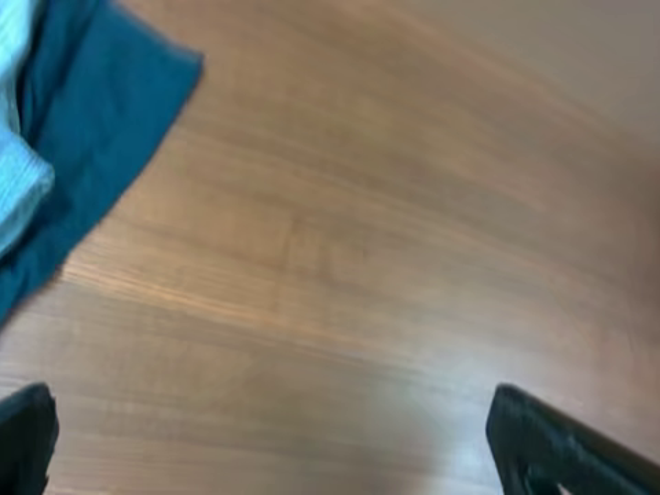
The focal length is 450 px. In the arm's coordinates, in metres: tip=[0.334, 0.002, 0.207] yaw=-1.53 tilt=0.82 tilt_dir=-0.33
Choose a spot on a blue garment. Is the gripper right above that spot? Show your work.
Blue garment: at (107, 83)
Going straight down, the gripper lands at: (152, 390)
Gap right in the picture: about -0.052 m
Gap up in the picture: about 0.215 m
Picture right, in the arm's axes = (cos(yaw), sin(yaw)) = (cos(-1.53), sin(-1.53)) = (0.041, -0.999)
Picture up, in the arm's axes = (-sin(yaw), cos(yaw)) = (0.999, 0.041)
Move = gap right * picture right + gap up * picture up = -0.052 * (0.041, -0.999) + 0.215 * (0.999, 0.041) = (0.213, 0.061) m
Goal = tip + move = (0.334, 0.002) + (0.213, 0.061) = (0.547, 0.063) m
Length of the move = sqrt(0.213^2 + 0.061^2) = 0.222 m
Lined up (within 0.02 m)? 0.222 >= 0.02, so no
